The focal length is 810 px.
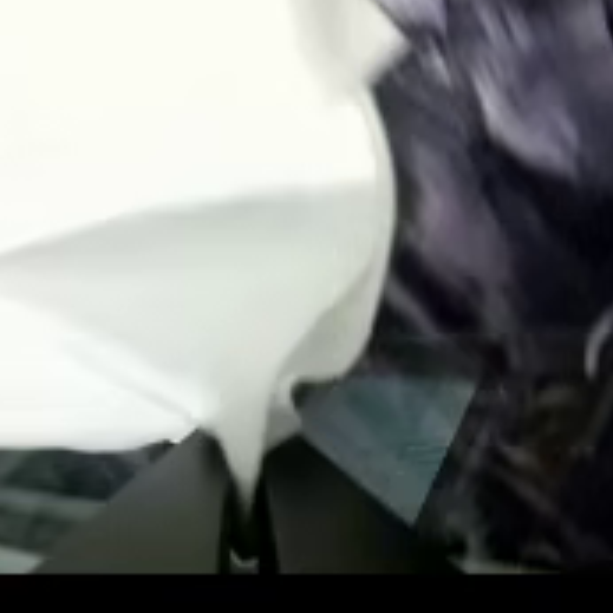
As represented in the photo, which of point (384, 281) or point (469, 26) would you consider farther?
point (384, 281)

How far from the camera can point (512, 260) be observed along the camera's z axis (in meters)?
0.198

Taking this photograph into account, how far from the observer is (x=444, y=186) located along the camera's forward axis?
193mm

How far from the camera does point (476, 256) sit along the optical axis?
0.662 ft

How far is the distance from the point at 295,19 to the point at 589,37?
6.1cm

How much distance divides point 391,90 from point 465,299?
58 millimetres

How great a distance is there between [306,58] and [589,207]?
7.0 cm

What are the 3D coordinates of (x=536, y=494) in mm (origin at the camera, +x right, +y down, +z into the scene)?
(67, 55, 244)

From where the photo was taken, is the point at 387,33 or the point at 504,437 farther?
the point at 504,437

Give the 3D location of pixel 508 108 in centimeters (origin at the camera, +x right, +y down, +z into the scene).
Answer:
(4.1, -4.1, 17.4)

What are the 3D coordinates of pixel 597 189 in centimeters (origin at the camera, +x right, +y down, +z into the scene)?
(6.0, -2.4, 17.8)

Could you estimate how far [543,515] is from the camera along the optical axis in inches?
9.78

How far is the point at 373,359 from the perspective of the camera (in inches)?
9.42

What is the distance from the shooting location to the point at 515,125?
0.577 ft

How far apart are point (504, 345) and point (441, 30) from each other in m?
0.084

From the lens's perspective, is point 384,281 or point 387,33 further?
point 384,281

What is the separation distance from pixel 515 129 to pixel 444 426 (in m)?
0.099

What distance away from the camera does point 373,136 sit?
192 millimetres

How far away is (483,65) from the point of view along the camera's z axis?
17.0cm

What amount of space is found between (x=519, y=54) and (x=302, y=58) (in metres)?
0.047

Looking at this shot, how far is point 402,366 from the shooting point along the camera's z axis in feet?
0.774
